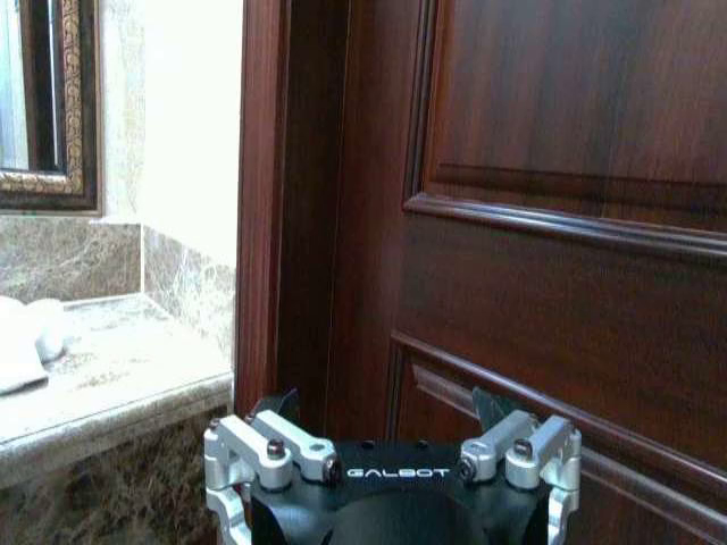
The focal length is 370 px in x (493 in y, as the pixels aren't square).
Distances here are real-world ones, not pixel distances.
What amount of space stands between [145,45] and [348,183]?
0.52m

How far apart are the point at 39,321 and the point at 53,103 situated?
31.1 centimetres

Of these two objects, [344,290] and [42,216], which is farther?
[42,216]

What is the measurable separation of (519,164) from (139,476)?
0.55m

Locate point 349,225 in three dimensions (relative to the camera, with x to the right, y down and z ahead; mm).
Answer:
(-25, -55, 535)

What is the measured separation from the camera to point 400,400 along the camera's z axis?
0.49m

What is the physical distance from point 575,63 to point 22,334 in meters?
0.66

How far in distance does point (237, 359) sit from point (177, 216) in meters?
0.27

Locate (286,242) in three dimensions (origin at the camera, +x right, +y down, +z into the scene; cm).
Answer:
(-10.6, -3.4, 49.2)

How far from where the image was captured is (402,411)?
49.0cm

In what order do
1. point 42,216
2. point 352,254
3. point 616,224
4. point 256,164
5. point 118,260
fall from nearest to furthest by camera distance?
point 616,224 < point 256,164 < point 352,254 < point 42,216 < point 118,260

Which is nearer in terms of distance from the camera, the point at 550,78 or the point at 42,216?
the point at 550,78

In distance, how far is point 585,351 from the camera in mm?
348

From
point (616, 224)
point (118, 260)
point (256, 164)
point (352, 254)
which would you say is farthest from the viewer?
point (118, 260)

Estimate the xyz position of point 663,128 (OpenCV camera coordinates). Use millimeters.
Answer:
(244, -91, 304)

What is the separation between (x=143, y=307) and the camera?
0.71 metres

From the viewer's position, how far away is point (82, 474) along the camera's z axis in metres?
0.43

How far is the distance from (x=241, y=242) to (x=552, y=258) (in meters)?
0.38

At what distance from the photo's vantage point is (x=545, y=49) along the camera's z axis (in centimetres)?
35.9

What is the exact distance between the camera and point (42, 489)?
0.41 metres

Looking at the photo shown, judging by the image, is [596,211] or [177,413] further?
[177,413]

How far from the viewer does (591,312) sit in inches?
13.53

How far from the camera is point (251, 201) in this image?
19.28 inches
